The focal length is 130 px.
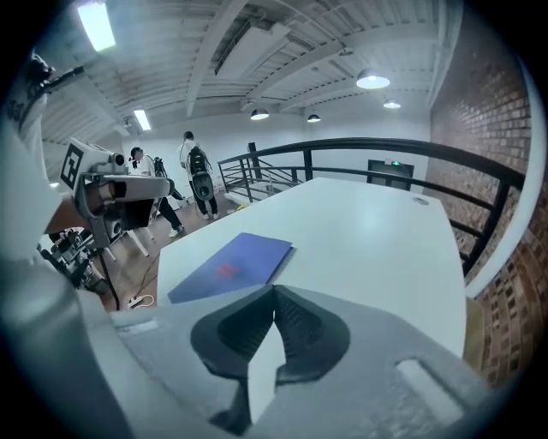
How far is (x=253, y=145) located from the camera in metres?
3.418

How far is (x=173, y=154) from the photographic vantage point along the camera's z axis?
3110mm

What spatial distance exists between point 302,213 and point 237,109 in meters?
5.354

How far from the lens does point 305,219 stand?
1.085ft

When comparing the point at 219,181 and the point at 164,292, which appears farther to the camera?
the point at 219,181

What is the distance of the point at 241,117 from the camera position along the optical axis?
388.6cm

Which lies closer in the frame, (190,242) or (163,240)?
(190,242)

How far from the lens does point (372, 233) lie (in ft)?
0.769

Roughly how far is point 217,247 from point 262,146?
5.491m

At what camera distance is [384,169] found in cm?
426.0

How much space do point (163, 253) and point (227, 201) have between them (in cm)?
325.6

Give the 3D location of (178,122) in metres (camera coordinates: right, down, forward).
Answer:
(-2.941, -2.998, 2.805)

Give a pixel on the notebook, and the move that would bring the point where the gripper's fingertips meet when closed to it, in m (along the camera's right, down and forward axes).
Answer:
(230, 266), offset (-0.076, 0.030, 0.119)

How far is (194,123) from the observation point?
10.216 feet

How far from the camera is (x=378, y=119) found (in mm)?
3270

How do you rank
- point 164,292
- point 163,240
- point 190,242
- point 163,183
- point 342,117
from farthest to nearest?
point 342,117, point 163,240, point 190,242, point 164,292, point 163,183

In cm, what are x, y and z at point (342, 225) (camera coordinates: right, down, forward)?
(15.3, 0.9, 28.1)

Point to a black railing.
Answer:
(360, 151)

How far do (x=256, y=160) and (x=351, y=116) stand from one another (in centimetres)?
432.3
